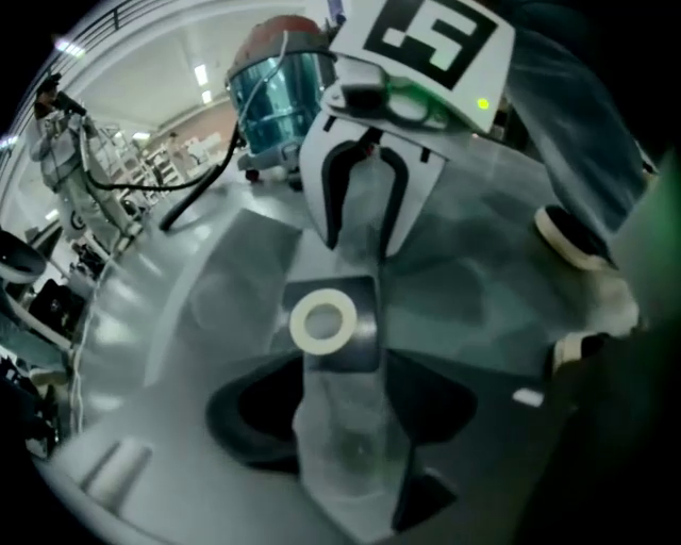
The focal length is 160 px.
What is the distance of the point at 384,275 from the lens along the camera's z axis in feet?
0.60

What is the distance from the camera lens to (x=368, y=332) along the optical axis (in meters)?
0.14

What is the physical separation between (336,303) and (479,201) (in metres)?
0.32

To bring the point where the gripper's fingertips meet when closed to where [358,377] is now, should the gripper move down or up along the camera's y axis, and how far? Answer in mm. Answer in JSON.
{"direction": "down", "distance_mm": 36}

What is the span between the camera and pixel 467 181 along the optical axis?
0.919 feet

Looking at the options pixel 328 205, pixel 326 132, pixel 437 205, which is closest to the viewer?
pixel 326 132

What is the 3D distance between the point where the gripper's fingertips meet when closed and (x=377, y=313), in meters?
0.05

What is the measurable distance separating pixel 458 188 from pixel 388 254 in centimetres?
28.5

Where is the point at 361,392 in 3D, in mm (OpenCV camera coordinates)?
(15, 101, 114)

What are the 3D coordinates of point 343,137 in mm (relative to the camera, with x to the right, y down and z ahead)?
(0, -94, 93)

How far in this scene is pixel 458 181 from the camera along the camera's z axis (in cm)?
28.3

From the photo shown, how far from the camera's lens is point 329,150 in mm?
100

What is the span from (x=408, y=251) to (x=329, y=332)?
13.7 centimetres

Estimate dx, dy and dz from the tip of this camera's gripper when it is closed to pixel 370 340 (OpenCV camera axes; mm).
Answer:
(16, 8, 24)

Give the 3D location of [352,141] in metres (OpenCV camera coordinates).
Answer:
(0.007, -0.091, 0.093)

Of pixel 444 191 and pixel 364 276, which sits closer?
pixel 364 276

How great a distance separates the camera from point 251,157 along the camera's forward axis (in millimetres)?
343

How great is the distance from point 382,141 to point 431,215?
178 mm

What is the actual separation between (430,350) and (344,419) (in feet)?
0.30

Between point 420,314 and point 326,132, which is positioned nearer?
point 326,132

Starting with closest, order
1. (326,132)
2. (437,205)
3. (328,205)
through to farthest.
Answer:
(326,132), (328,205), (437,205)

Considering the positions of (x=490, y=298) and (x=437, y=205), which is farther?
(x=437, y=205)

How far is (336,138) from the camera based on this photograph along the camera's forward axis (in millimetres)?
94

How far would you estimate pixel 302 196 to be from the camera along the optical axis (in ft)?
1.09

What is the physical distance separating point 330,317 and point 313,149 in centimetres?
14.8

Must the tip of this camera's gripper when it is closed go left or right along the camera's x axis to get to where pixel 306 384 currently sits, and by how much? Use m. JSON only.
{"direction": "left", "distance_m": 0.041}

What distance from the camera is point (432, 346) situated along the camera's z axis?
0.12 m
